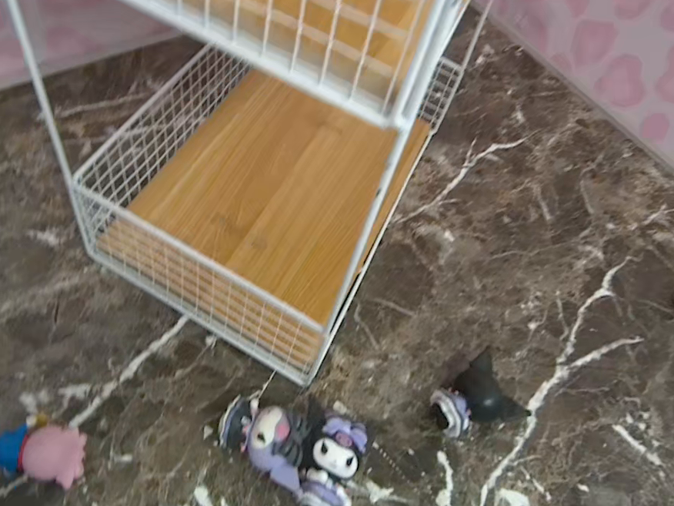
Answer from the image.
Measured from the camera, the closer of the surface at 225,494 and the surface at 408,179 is the surface at 225,494.
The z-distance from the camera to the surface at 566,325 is 46cm.
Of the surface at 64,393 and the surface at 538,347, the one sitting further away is the surface at 538,347.
